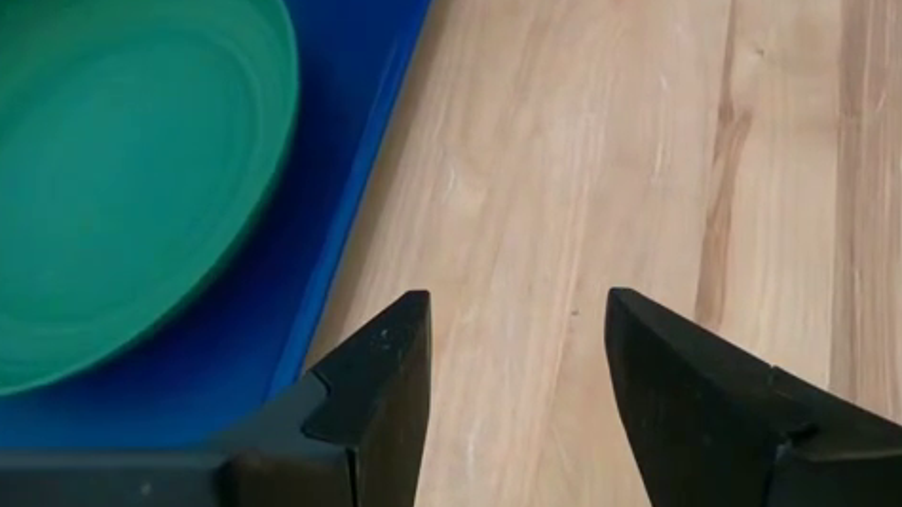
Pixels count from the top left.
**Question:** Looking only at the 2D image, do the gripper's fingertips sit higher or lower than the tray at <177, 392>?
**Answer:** higher

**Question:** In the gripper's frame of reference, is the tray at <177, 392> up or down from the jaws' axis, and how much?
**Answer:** down 10.9 centimetres

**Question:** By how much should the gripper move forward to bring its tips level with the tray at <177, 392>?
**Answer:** 13.1 centimetres

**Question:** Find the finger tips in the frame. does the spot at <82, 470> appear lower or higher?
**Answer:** lower

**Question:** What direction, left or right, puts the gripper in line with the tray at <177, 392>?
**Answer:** left

